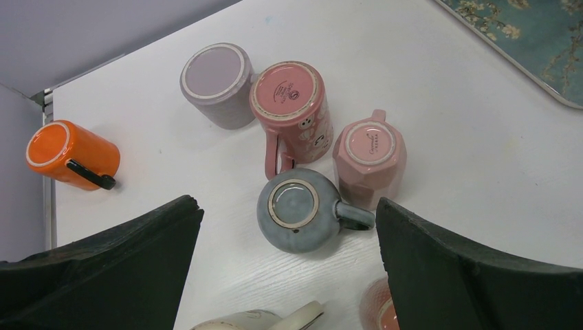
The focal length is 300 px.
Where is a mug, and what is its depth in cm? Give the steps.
Location: (71, 155)
Edge pixels: (64, 182), (85, 129)
Size in pixels = sqrt((85 - 64)**2 + (182 - 129)**2) = 57 px
Physical size ~ 8.2 cm
Distance = focal length * physical size / size in pixels = 300 * 8.2 / 57 = 43.2 cm
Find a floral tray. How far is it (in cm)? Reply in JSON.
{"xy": [531, 29], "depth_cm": 41.3}
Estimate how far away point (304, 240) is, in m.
0.30
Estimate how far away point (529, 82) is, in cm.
39.1
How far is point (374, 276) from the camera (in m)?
0.35
